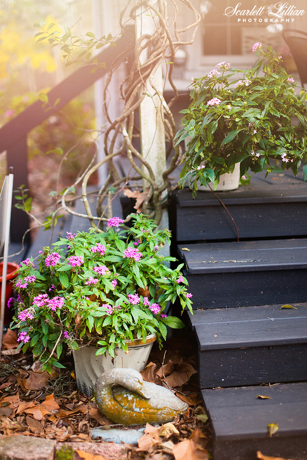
Q1. How far are the concrete swan statue @ (x=135, y=399) and the white flower pot @ (x=105, y=362) from each other (centimetres)? Round it.
A1. That's roughly 20cm.

Q2. Relative to the camera, is pixel (x=145, y=49) nearer than the concrete swan statue?
A2. no

Q3. Estimate the distance from the camera to the white flower pot @ (x=105, y=362). (Unit: centimetres) Round it.
A3. The depth is 167cm.

Q4. Is the dry fallen leaf @ (x=43, y=408) out past 72cm from the camera?
A4. yes

